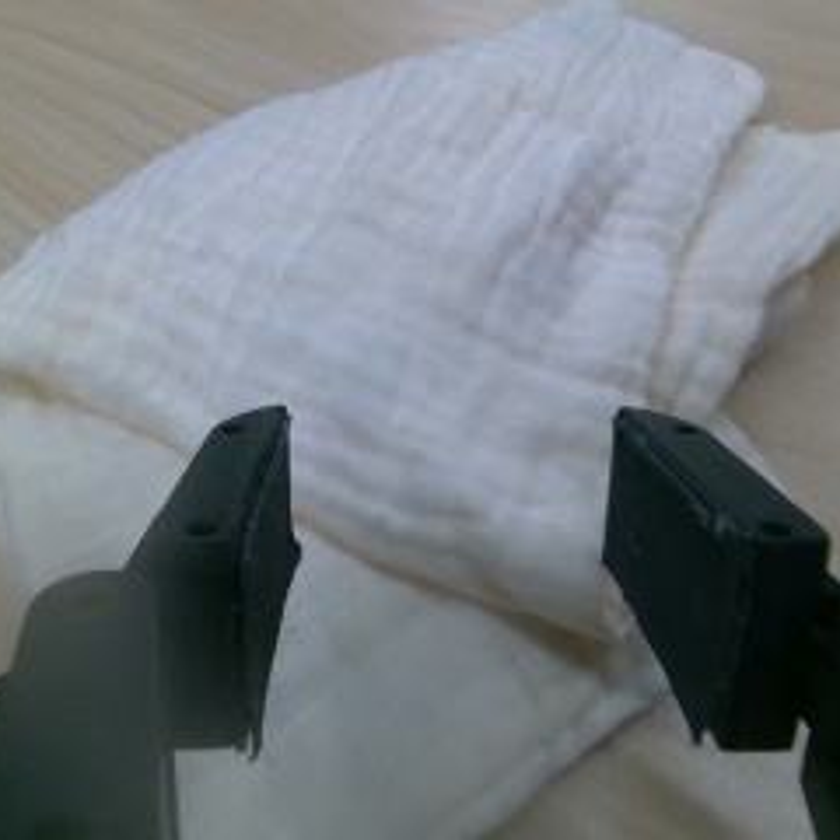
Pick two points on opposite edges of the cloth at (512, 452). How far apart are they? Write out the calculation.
Real size ≈ 13.2 cm
Edge pixels: (280, 102), (657, 671)
Size in the image = √((657 − 280)² + (671 − 102)²) = 683 px
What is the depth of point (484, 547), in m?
0.11
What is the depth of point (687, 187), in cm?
14.3
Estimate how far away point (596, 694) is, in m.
0.12
